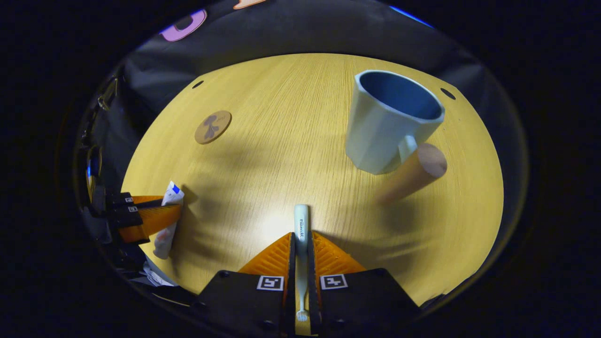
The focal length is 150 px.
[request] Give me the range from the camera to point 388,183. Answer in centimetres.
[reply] 10.8 centimetres.
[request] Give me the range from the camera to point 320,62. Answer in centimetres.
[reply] 30.8 centimetres.
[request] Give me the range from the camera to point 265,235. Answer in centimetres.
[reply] 15.8 centimetres.
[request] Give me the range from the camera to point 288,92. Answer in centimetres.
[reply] 25.6 centimetres.
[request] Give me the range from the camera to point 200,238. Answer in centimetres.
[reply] 16.4 centimetres.
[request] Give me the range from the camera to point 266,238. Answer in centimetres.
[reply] 15.7 centimetres.
